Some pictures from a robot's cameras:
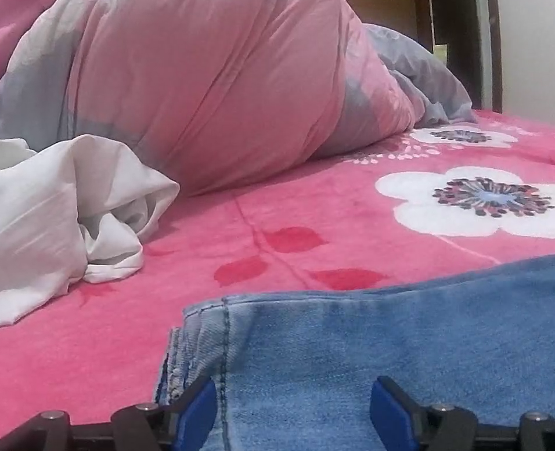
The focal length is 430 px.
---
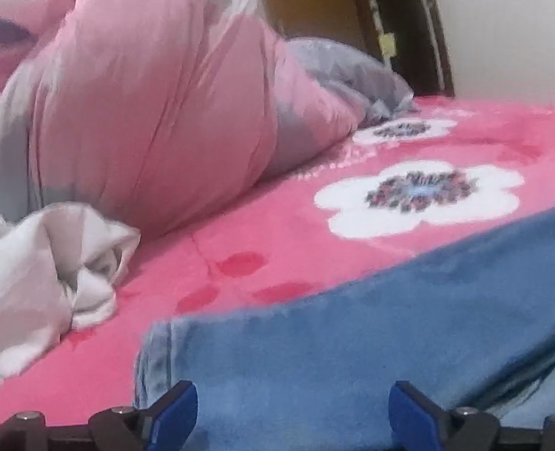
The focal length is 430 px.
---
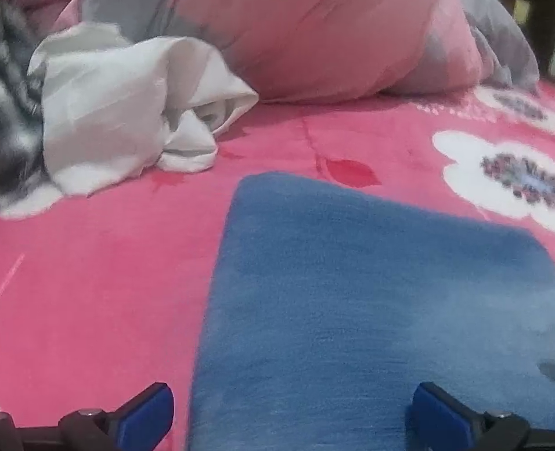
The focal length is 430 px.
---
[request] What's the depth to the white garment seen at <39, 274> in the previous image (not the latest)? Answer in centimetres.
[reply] 36.7 centimeters
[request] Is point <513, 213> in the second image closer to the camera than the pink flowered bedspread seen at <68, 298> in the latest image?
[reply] No
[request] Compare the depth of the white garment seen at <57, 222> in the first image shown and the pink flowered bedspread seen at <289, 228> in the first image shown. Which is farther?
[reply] The pink flowered bedspread
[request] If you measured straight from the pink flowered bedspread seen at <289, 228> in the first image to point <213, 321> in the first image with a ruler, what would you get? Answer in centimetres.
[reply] 23.0 centimeters
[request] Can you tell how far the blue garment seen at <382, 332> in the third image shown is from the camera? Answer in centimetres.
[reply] 17.8 centimeters
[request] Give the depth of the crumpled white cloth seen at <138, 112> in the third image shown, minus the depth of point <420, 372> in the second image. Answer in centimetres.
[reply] 17.9 centimeters
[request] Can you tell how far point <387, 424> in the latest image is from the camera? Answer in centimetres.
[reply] 13.8 centimeters
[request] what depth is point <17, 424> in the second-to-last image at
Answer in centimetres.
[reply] 7.8 centimeters
